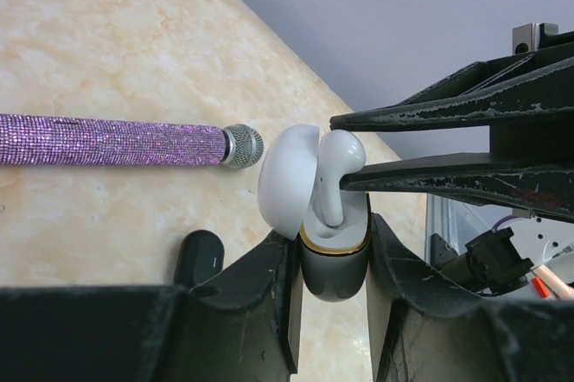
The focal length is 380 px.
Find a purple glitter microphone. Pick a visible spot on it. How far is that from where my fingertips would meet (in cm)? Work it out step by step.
Where the fingertips would meet: at (333, 223), depth ≈ 14.9 cm
Purple glitter microphone: at (108, 140), depth ≈ 30.2 cm
Ahead = object depth - fingertip depth = 30.2 - 14.9 = 15.3 cm
Right of the fingertips ≈ -18.4 cm
Down from the fingertips ≈ -4.7 cm
Distance = √(ahead² + right² + down²) = √(15.3² + (-18.4)² + (-4.7)²) = 24.4 cm
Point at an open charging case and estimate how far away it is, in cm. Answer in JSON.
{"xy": [334, 265], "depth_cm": 11.0}
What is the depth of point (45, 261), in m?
0.258
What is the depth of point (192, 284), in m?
0.302
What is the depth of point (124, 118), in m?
0.368
